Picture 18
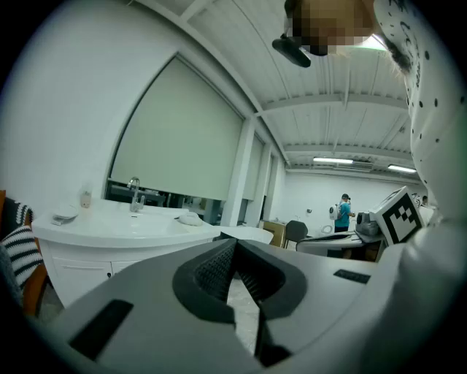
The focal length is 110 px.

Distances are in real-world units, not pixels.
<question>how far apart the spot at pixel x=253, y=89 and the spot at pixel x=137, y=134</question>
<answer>1.91 m</answer>
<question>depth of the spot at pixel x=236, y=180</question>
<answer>1.81 m</answer>
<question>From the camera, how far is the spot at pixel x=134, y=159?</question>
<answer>0.76 m</answer>
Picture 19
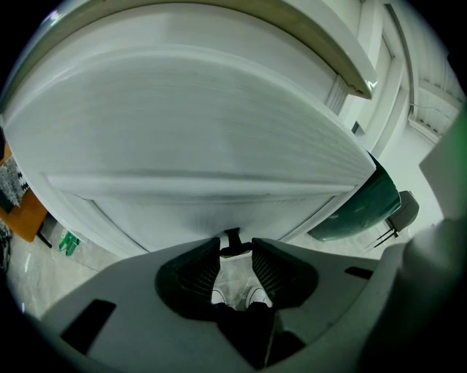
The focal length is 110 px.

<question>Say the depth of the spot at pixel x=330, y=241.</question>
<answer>0.74 m</answer>
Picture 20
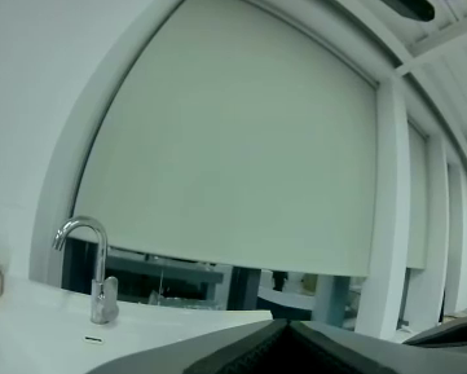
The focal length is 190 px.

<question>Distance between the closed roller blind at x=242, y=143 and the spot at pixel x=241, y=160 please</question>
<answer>0.08 m</answer>
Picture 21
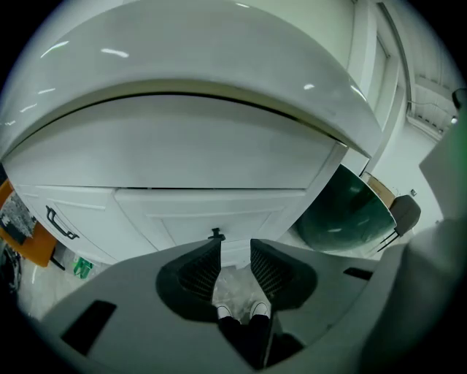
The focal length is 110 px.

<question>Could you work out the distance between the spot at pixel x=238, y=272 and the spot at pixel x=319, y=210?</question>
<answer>0.62 m</answer>
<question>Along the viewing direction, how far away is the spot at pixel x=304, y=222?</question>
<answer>0.74 m</answer>
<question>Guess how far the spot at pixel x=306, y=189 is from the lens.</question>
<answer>0.18 m</answer>
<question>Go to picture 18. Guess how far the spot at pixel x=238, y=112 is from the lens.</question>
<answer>1.79 m</answer>
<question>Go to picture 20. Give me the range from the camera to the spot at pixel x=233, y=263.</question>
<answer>0.76 m</answer>
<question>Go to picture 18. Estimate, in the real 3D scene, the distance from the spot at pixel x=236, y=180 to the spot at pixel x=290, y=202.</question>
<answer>3.20 m</answer>
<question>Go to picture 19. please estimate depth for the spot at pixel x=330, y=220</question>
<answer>0.61 m</answer>
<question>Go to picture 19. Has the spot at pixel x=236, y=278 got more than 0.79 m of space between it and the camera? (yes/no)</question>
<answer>no</answer>
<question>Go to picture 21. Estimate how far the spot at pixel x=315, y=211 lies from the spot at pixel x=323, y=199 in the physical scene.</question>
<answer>0.13 m</answer>
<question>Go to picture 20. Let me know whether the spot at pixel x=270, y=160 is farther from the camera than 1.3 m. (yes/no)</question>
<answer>no</answer>
